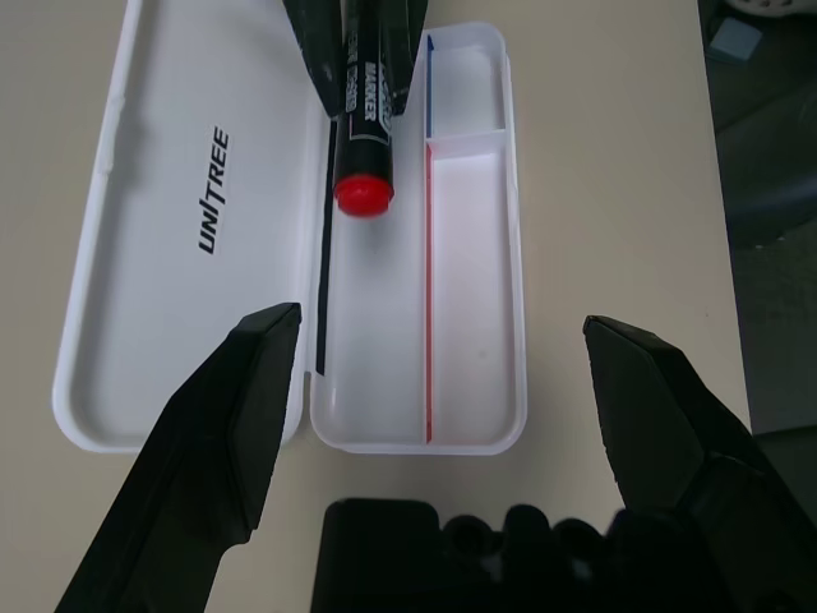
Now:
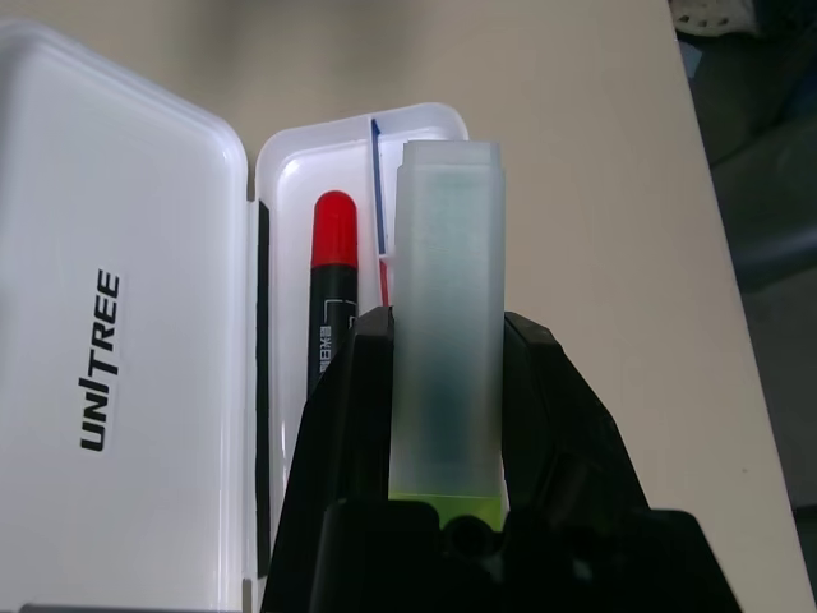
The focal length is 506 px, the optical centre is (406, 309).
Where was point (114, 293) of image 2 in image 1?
[224, 145]
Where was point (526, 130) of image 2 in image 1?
[556, 49]
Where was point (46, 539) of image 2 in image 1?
[177, 301]
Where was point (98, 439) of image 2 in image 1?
[210, 245]
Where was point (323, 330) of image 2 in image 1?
hidden
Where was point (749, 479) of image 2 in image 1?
[710, 319]
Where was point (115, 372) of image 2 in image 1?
[223, 202]
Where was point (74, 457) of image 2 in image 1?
[193, 254]
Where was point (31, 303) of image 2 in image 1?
[171, 138]
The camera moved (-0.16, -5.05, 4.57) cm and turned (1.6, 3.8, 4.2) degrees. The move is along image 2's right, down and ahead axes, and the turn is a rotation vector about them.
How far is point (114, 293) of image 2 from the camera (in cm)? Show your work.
Match in image 1: (224, 145)
Lens distortion: small
Corrected for the turn = (224, 145) rotated by (-1.6, -3.8, -4.2) degrees = (175, 171)
Parallax in y = 171 - 293 = -122 px
Pixels from centre = 171 - 309 = -138 px
Depth = (focal length * move down - pixels from centre * move ahead) / parallax = (506 * (-5.05) - (-138) * 4.57) / (-122) = (-2555.3 - (-630.66)) / (-122) = -1924.64 / (-122) = 15.8 cm
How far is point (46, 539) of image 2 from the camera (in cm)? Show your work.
Match in image 1: (177, 301)
Lens distortion: small
Corrected for the turn = (177, 301) rotated by (-1.6, -3.8, -4.2) degrees = (136, 334)
Parallax in y = 334 - 539 = -205 px
Pixels from centre = 334 - 309 = 25 px
Depth = (focal length * move down - pixels from centre * move ahead) / parallax = (506 * (-5.05) - 25 * 4.57) / (-205) = (-2555.3 - 114.25) / (-205) = -2669.55 / (-205) = 13.0 cm
